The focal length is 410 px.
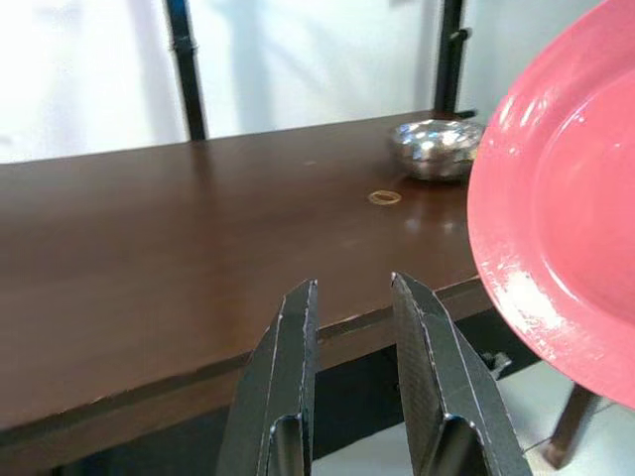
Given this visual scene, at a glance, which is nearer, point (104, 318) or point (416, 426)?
point (416, 426)

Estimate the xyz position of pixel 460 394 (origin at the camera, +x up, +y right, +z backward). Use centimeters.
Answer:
(-2.8, 2.5, -7.1)

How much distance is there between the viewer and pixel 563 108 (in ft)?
0.735

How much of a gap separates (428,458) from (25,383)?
13.08 inches

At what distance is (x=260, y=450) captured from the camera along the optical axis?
63 millimetres

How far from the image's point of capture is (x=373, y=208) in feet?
1.760

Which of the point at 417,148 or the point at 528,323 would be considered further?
the point at 417,148

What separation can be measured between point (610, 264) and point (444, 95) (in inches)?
50.72

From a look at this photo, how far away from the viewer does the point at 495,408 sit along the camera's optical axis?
0.229ft

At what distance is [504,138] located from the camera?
0.773 feet

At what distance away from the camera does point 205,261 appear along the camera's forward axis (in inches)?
16.94

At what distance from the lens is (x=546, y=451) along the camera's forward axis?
2.809 feet

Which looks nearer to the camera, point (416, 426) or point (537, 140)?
point (416, 426)

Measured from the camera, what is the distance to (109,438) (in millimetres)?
294

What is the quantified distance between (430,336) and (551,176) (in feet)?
0.611

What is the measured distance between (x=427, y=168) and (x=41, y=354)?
1.618 feet

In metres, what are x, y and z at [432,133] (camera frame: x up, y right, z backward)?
(0.165, 0.179, -0.649)

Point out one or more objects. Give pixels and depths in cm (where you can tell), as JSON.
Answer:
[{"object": "shiny metal bowl", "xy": [435, 147], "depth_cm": 59.4}, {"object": "light wall", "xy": [89, 69]}]
